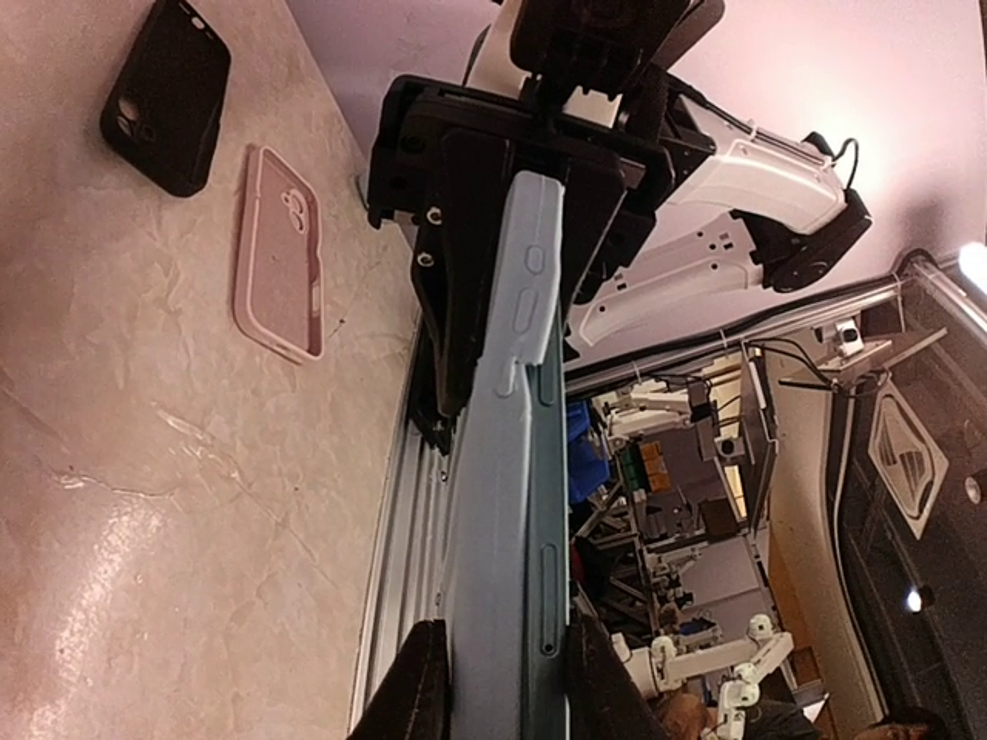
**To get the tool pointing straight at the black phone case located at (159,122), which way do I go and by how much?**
18.4 centimetres to the left, then 10.5 centimetres up

